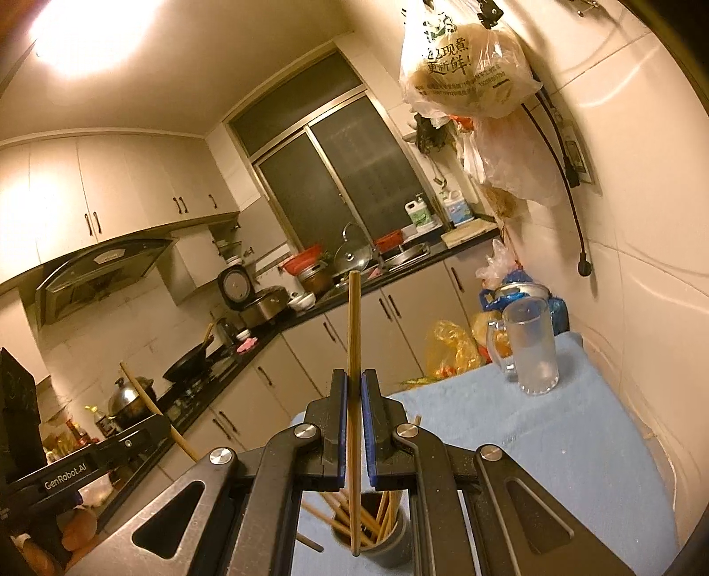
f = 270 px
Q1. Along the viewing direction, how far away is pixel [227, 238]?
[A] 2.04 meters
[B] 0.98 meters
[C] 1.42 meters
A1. A

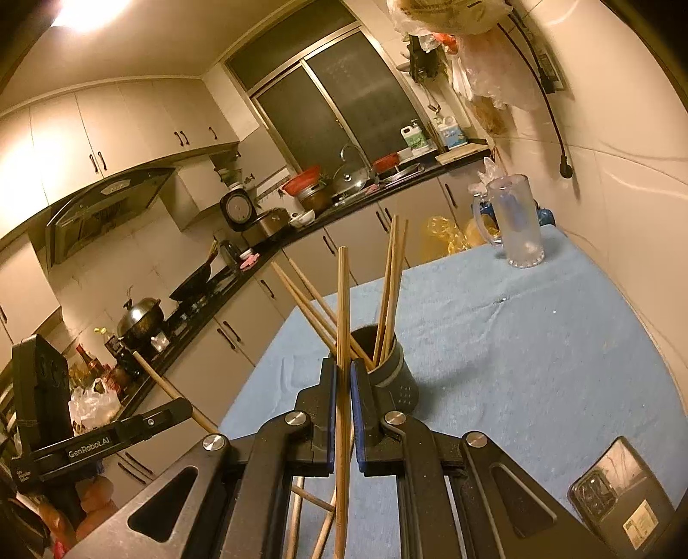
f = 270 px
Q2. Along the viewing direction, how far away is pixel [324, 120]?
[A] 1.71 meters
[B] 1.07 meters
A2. A

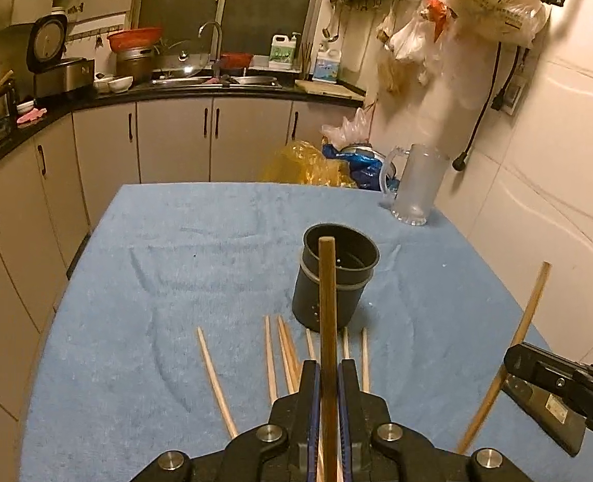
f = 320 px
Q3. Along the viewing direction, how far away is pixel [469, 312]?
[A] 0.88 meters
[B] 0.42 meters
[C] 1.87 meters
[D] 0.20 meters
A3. B

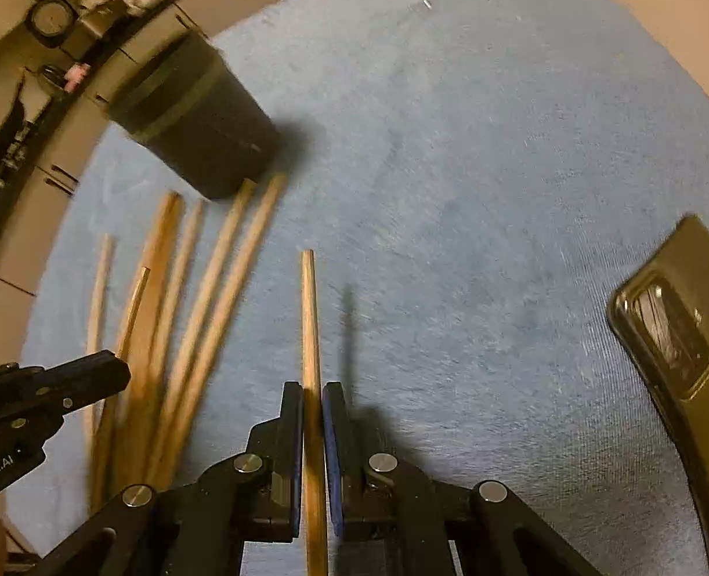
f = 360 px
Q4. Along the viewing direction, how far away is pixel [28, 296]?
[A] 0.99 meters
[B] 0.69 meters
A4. B

